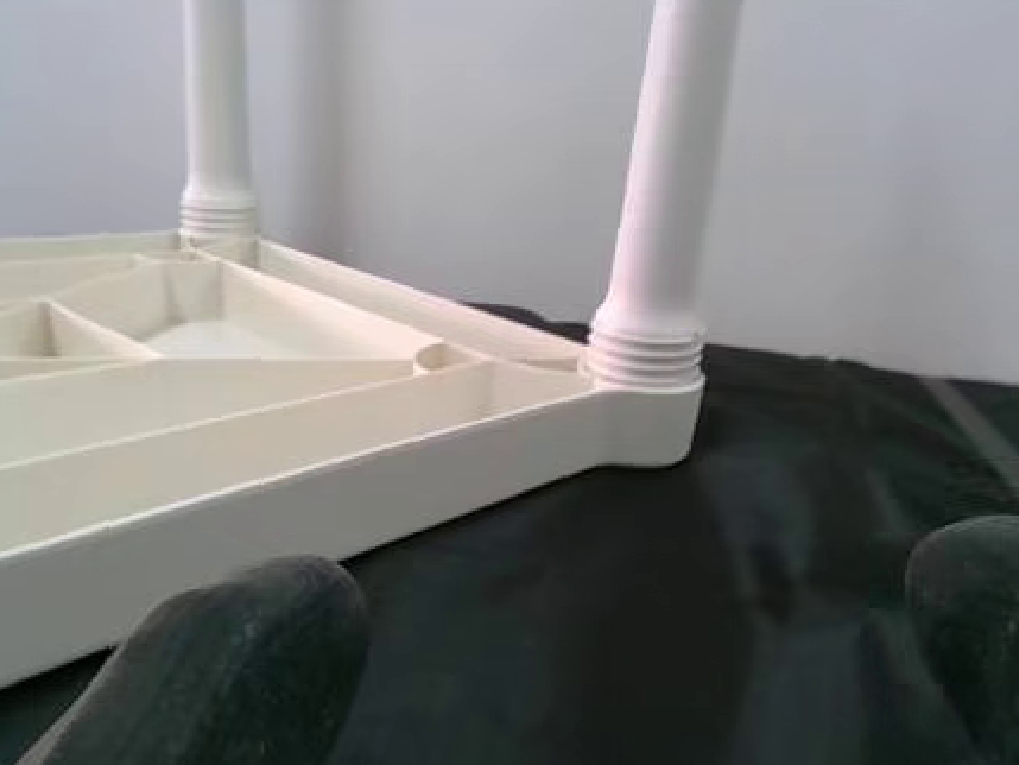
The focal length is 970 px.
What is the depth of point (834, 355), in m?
0.523
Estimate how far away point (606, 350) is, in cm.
37.1
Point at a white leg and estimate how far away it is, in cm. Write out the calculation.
Pixel: (219, 179)
Endpoints: (186, 81), (245, 81)
Apparent span = 245 - 186 = 59 px
Actual span ≈ 2.9 cm
Distance from the camera = focal length · actual span / apparent span = 970 · 2.9 / 59 = 47.7 cm
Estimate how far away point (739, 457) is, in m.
0.439
